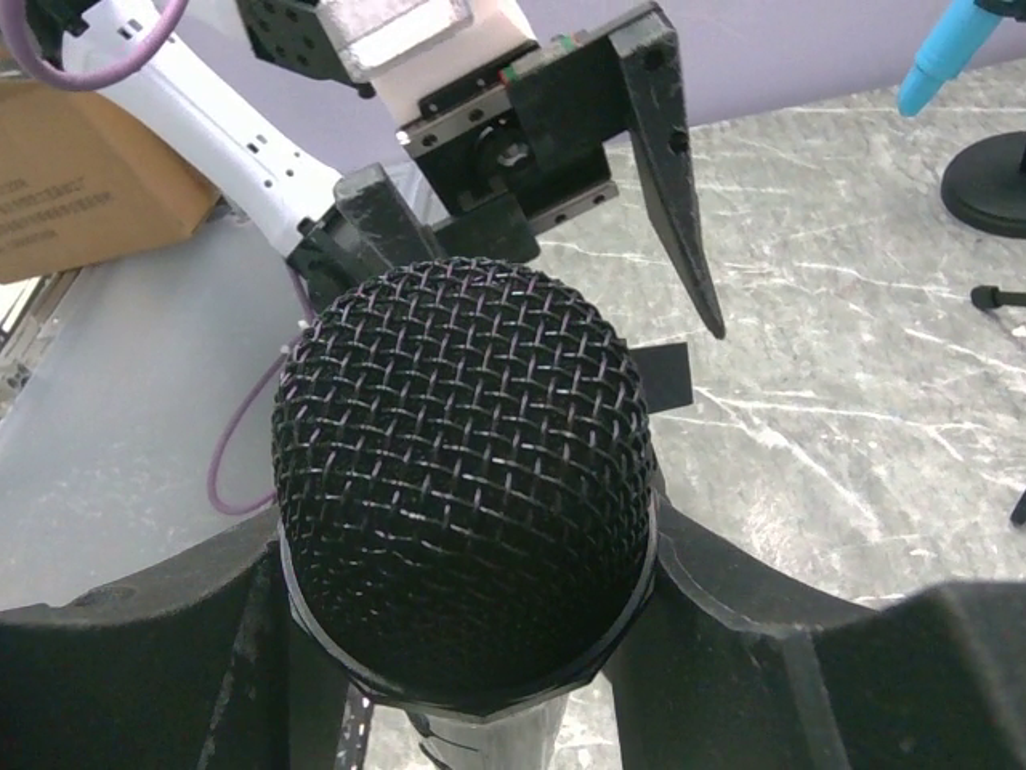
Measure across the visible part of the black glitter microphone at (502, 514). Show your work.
True span: about 4.8 cm
Edges: (281, 514), (654, 514)
Span in the image = 654 - 281 = 373 px
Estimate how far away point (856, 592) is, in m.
0.396
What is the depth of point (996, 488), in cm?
40.9
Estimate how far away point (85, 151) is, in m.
0.756
